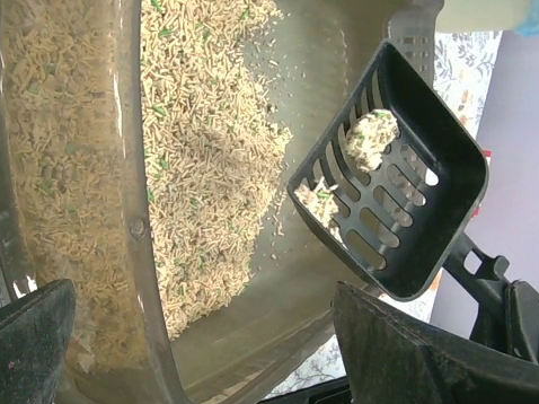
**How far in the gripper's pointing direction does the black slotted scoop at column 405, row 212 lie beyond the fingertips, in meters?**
0.095

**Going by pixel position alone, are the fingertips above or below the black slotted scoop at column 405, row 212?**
below

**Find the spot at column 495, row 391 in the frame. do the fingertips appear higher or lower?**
higher

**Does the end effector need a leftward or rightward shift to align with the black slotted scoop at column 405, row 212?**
right

